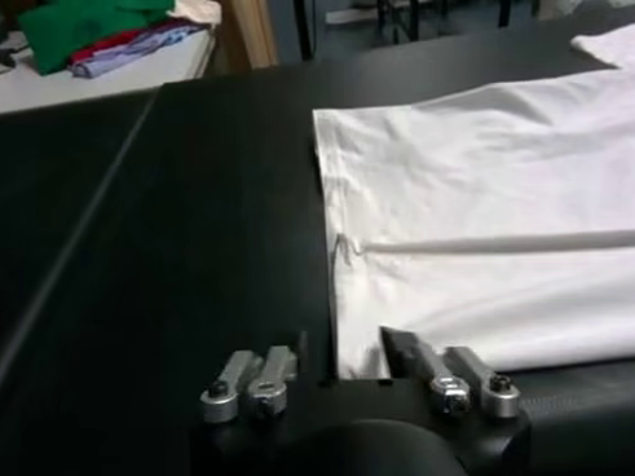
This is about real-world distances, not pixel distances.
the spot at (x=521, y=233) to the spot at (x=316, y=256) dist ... 153 mm
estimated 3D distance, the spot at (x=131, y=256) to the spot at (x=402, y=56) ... 455 mm
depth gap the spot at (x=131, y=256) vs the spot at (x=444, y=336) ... 99 mm
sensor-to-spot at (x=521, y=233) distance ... 303 mm
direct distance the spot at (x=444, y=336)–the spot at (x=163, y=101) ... 518 mm
